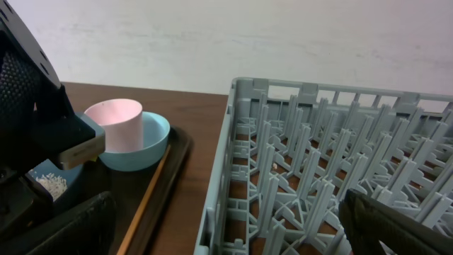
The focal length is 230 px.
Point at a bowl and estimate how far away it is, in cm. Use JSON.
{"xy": [132, 161], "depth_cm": 32.7}
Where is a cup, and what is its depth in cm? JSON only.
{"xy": [115, 113], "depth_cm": 34.9}
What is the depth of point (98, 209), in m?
0.083
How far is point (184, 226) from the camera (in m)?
0.274
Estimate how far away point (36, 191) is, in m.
0.168
